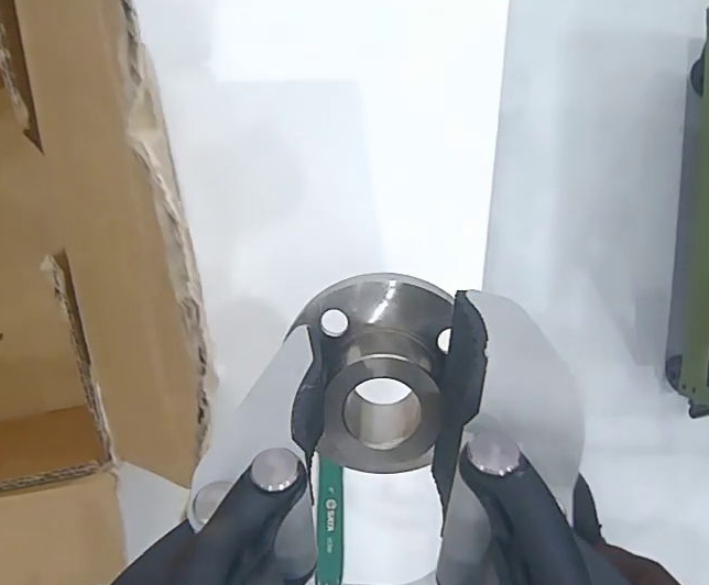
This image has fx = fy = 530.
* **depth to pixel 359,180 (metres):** 0.375
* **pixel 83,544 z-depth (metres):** 0.212
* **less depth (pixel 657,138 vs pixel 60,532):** pixel 60,532
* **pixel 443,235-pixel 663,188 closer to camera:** pixel 443,235
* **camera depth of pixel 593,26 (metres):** 0.969
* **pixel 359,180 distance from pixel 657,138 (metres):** 0.855
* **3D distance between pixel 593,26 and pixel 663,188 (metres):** 0.329
